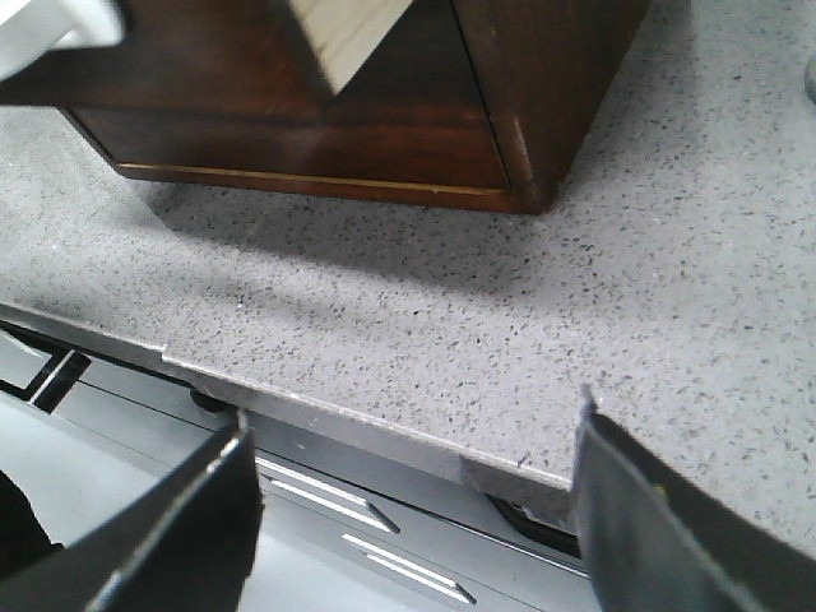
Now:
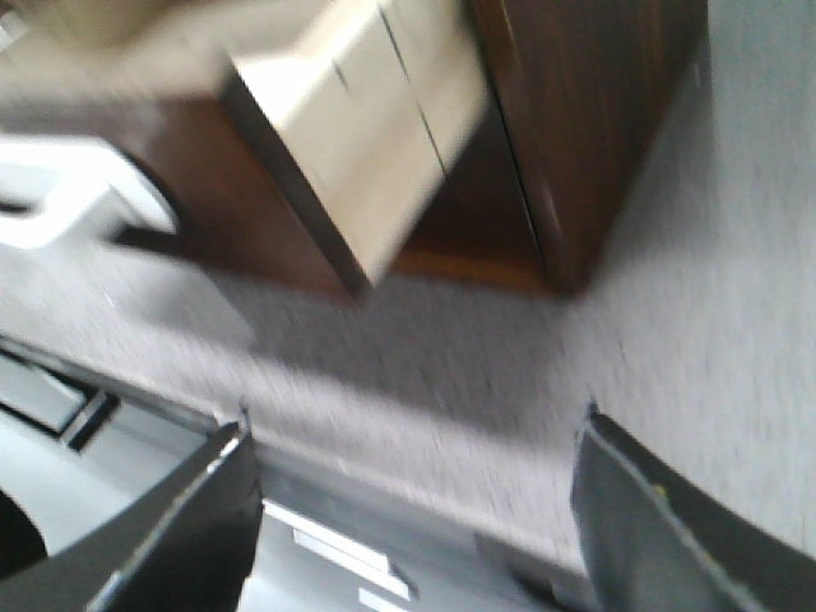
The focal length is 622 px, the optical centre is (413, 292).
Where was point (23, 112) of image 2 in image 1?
out of view
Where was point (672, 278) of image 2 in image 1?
[647, 188]
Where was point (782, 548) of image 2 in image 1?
on the gripper
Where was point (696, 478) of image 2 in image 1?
[669, 387]
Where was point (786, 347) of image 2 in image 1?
[766, 250]
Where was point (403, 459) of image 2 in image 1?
[360, 384]
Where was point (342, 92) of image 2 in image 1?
out of view
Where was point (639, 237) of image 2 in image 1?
[612, 149]
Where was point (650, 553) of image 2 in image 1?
on the gripper
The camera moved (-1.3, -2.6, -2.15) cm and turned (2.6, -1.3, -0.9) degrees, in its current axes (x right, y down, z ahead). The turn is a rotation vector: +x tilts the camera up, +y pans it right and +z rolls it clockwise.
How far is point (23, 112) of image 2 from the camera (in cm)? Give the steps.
In image 1: out of view, so can't triangulate
Depth ≈ 22.1 cm
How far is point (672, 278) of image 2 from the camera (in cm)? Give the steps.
In image 1: (647, 188)
Lens distortion: small
Corrected for the turn = (647, 188) rotated by (-2.6, 1.3, 0.9) degrees = (663, 220)
Parallax in y = 220 − 278 = -58 px
Pixels from centre = 220 − 292 = -72 px
Depth = (focal length × move down − pixels from centre × move ahead) / parallax = (622 × (-2.6) − (-72) × (-2.15)) / (-58) = (-1617.2 − 154.8) / (-58) = -1772 / (-58) = 30.6 cm
